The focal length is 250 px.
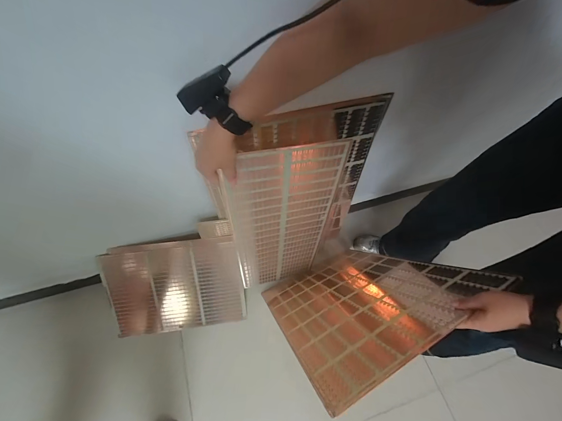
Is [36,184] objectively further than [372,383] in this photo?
Yes

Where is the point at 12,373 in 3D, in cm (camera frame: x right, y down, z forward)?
(-92.9, 56.3, 87.1)

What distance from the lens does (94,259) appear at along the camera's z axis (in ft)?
2.616

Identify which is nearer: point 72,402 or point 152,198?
point 152,198

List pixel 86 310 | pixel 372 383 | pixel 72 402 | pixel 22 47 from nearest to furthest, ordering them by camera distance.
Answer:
1. pixel 372 383
2. pixel 22 47
3. pixel 72 402
4. pixel 86 310

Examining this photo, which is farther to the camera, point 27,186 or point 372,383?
point 27,186

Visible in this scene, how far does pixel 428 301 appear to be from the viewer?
497mm

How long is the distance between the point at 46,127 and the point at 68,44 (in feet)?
0.647

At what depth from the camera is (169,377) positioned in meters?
0.905

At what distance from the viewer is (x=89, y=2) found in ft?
1.200

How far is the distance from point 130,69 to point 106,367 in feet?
3.285

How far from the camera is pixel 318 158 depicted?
48.3 cm

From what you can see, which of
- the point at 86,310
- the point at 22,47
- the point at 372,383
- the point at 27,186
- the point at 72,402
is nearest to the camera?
the point at 372,383

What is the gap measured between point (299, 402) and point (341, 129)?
2.963ft

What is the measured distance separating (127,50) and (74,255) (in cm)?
64.0

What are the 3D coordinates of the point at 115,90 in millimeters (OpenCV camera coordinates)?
(-323, -235, 493)

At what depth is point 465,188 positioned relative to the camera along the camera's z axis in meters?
0.600

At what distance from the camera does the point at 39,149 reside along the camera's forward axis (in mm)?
547

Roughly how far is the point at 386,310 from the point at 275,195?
0.345m

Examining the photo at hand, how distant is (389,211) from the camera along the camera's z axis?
1.172 meters

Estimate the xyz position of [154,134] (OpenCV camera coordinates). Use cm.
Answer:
(-29.3, -17.6, 58.1)

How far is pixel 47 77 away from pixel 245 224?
462mm

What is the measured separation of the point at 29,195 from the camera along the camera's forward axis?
0.600m
